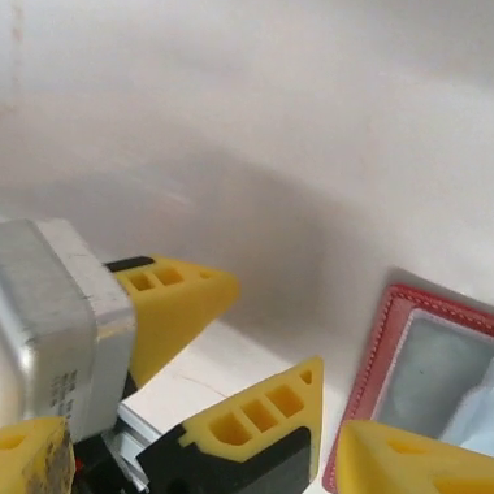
Q: Forward distance along the tool axis, fingertips to the red card?
A: 98mm
